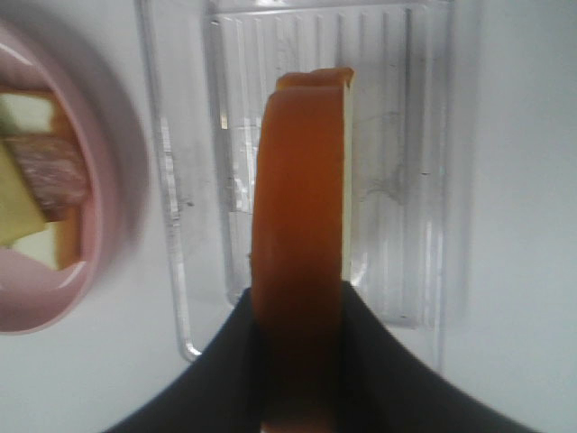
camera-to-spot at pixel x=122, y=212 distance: 28.4 centimetres
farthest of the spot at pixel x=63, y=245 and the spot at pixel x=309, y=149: the spot at pixel x=63, y=245
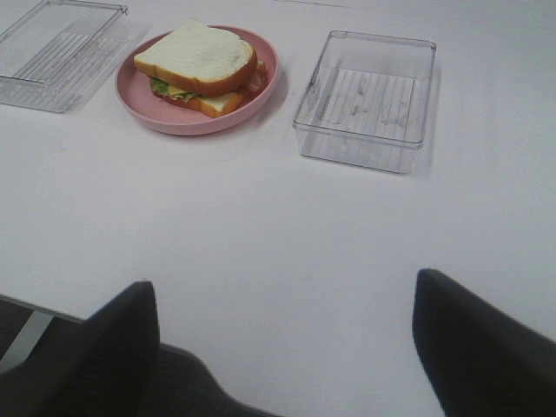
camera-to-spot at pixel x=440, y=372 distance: 10.5 centimetres
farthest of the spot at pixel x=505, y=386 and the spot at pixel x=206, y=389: the spot at pixel x=206, y=389
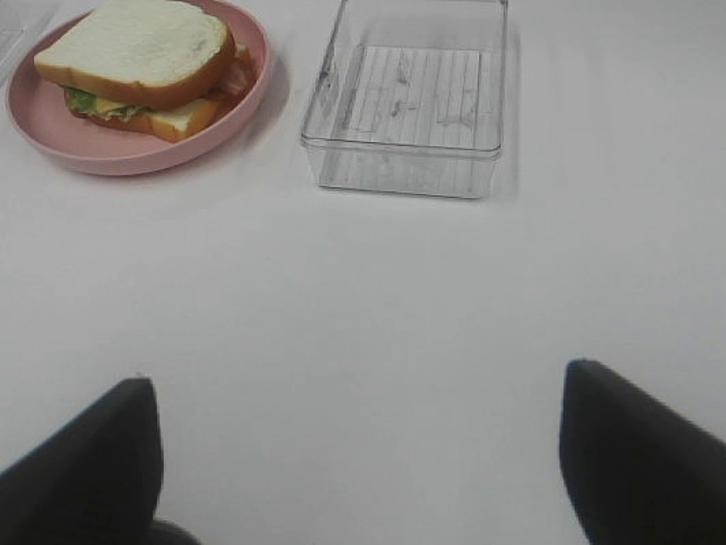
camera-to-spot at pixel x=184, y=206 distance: 47.4 centimetres
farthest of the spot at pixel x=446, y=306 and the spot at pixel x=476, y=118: the spot at pixel x=476, y=118
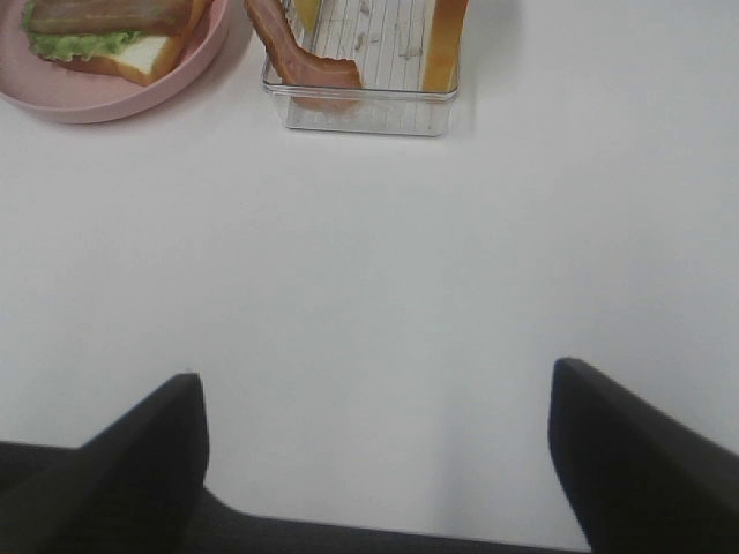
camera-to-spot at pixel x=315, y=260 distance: 37.5 centimetres
